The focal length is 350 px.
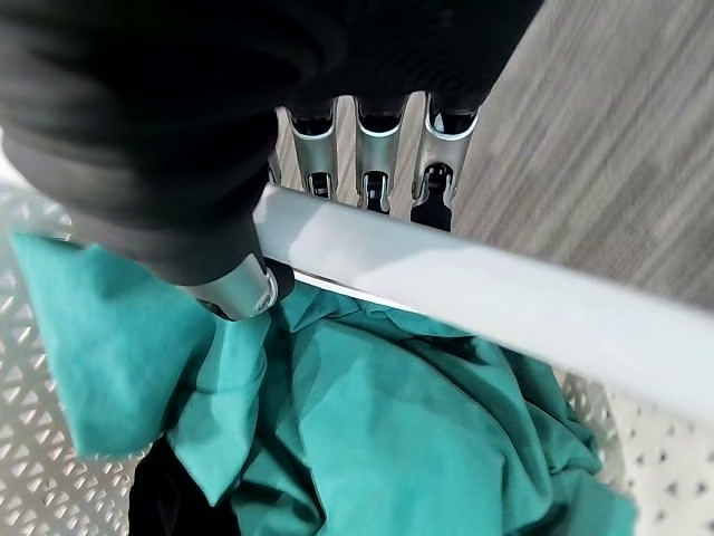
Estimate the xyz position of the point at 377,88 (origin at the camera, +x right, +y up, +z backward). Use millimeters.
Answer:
(8, 40, -72)

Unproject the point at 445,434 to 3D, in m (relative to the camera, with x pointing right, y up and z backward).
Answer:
(0.043, -0.061, -0.143)

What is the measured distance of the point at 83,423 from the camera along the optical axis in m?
0.13

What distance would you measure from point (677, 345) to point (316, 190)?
0.379 ft

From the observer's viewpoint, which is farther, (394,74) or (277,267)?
(277,267)

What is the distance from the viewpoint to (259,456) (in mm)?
153

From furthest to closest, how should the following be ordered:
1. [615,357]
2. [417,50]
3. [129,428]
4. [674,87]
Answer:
[674,87] → [129,428] → [615,357] → [417,50]

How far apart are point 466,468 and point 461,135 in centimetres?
12.2

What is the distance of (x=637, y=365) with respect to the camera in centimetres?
8.3

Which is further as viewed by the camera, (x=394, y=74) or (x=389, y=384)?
(x=389, y=384)

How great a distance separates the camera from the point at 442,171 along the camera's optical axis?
118 millimetres

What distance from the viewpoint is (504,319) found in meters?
0.09

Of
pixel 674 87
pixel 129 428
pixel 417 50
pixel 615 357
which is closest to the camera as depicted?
pixel 417 50

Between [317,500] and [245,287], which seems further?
[317,500]

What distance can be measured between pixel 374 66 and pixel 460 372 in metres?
0.14

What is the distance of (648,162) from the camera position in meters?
0.57

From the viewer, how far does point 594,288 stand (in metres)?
0.10

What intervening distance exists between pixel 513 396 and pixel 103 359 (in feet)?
0.55

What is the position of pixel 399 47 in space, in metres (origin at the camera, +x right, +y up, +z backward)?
(0.010, 0.040, -0.060)

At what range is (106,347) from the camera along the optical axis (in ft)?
0.41

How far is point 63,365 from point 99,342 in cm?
1.5

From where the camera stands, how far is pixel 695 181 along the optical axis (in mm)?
532

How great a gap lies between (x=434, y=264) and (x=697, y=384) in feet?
0.21
